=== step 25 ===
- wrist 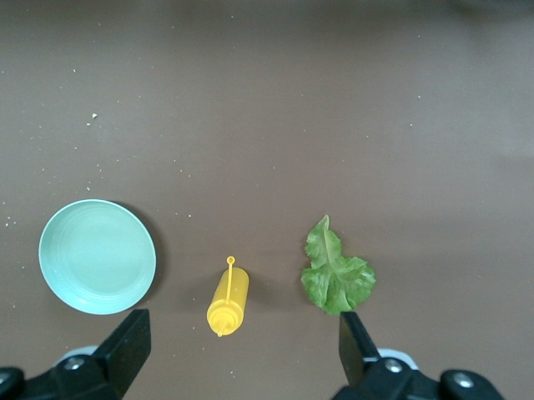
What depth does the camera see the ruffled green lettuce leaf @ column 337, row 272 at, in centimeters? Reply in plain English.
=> Close to 54.2 centimeters.
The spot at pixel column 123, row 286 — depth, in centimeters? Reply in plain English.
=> Around 55.8 centimeters.
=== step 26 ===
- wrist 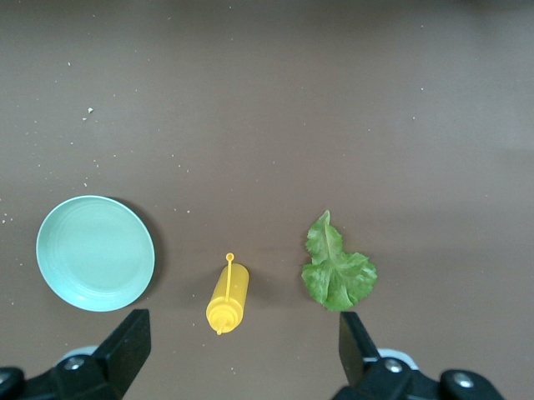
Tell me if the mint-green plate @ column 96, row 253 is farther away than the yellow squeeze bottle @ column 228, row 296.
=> yes
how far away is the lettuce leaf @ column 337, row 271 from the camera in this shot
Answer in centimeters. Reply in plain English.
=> 54.0 centimeters.
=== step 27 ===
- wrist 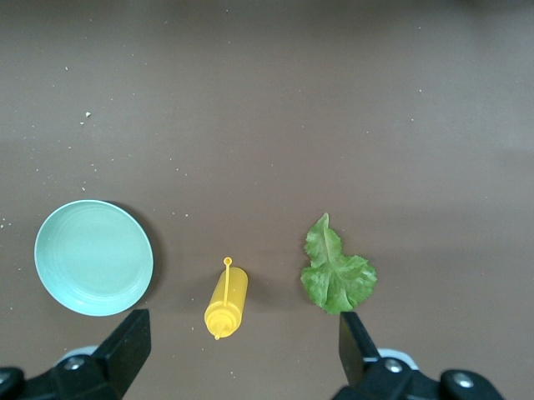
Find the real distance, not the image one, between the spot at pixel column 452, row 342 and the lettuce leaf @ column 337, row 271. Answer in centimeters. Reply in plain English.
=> Approximately 24.6 centimeters.
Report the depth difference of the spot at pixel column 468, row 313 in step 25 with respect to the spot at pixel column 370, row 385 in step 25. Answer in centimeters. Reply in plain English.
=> It's 46.6 centimeters deeper.
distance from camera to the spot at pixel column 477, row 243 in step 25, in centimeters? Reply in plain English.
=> 54.5 centimeters or so.
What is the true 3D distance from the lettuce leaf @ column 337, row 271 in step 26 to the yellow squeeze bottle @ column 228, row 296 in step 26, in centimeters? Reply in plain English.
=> I'd say 20.5 centimeters.
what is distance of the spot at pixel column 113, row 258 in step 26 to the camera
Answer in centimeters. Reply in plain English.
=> It's about 54.8 centimeters away.
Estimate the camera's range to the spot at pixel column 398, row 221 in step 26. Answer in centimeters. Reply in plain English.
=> The camera is 53.6 centimeters from the spot at pixel column 398, row 221 in step 26.
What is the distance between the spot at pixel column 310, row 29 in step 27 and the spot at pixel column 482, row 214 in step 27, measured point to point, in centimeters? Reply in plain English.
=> 40.7 centimeters or so.
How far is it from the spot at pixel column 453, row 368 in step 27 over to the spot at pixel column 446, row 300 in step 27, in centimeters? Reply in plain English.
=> My estimate is 12.7 centimeters.
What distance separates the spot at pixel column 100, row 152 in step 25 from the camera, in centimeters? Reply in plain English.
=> About 53.9 centimeters from the camera.
